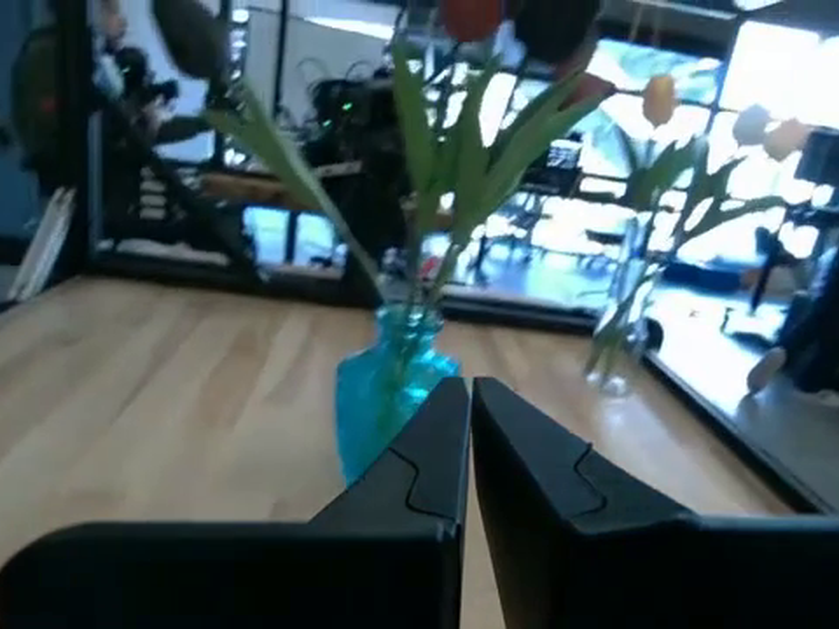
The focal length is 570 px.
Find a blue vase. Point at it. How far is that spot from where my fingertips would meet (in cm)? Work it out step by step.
Where the fingertips would meet: pixel (481, 405), depth: about 10.9 cm
Blue vase: pixel (388, 376), depth: about 34.3 cm
Ahead = object depth - fingertip depth = 34.3 - 10.9 = 23.4 cm
Right of the fingertips: about -3.3 cm
Down from the fingertips: about 2.3 cm
Straight-line distance = sqrt(ahead^2 + right^2 + down^2) = sqrt(23.4^2 + (-3.3)^2 + 2.3^2) = 23.7 cm
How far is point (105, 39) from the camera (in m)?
0.653
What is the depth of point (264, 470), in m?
0.399
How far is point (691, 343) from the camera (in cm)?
357.0
